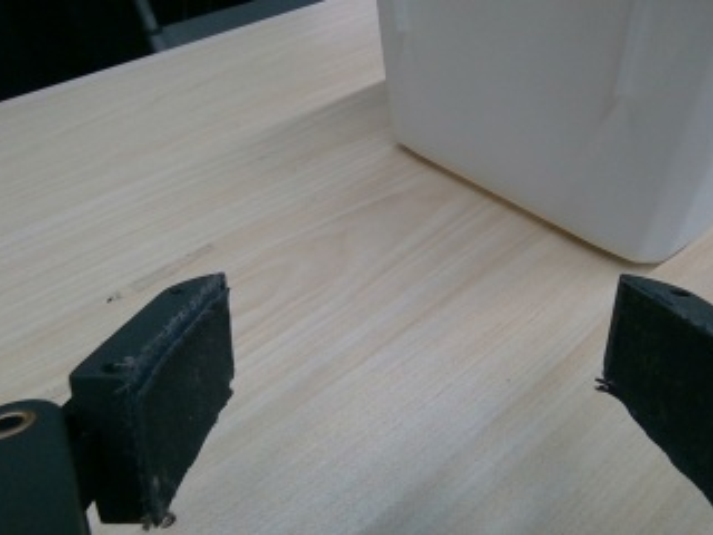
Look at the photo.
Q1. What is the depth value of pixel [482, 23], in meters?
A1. about 0.19 meters

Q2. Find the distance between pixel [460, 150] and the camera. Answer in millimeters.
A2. about 240 millimeters

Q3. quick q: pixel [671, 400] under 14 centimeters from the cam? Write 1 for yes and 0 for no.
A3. 1

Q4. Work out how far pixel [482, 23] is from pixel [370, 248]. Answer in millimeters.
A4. about 106 millimeters

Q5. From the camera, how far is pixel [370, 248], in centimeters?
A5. about 22 centimeters

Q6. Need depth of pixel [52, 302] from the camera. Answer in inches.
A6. about 9 inches

